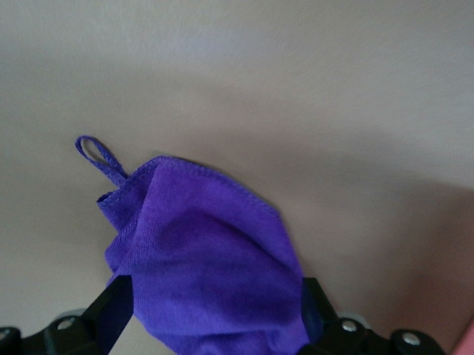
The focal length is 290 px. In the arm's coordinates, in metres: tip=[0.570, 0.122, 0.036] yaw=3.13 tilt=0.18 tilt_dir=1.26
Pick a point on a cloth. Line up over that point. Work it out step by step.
Cloth: at (207, 274)
Going straight down, the gripper lands at: (223, 263)
Offset right in the image ≈ -0.010 m
Offset up in the image ≈ -0.006 m
Image right, in the arm's axes = (cos(yaw), sin(yaw)) = (cos(3.13), sin(3.13)) = (-1.000, 0.012)
Image up, in the arm's axes = (-sin(yaw), cos(yaw)) = (-0.012, -1.000)
Move = offset right × image right + offset up × image up = -0.010 × (-1.000, 0.012) + (-0.006) × (-0.012, -1.000) = (0.010, 0.006) m
Goal = tip + move = (0.570, 0.122) + (0.010, 0.006) = (0.580, 0.128) m
Distance to move = √(0.010² + 0.006²) = 0.012 m
Lined up to begin with (within 0.02 m)? 0.012 < 0.02, so yes
